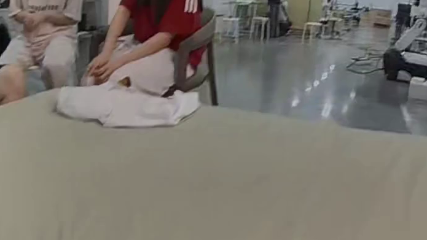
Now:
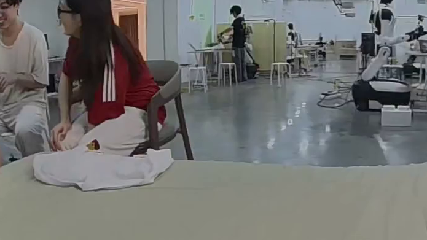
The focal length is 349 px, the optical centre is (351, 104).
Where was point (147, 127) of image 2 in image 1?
[176, 71]
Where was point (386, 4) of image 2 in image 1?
out of view
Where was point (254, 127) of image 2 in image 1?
[281, 84]
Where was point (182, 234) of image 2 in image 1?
[202, 178]
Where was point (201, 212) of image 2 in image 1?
[223, 158]
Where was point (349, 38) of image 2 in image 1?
[385, 8]
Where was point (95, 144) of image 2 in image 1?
[127, 81]
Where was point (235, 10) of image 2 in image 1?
out of view
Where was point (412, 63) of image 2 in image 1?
out of view
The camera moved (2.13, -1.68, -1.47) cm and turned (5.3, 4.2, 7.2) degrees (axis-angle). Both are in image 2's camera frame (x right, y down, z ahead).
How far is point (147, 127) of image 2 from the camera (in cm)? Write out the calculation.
Same point in image 1: (176, 71)
Lens distortion: too large to triangulate
Depth ≈ 128.7 cm
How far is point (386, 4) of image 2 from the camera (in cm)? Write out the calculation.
Same point in image 1: out of view, so can't triangulate
Depth ≈ 410.2 cm
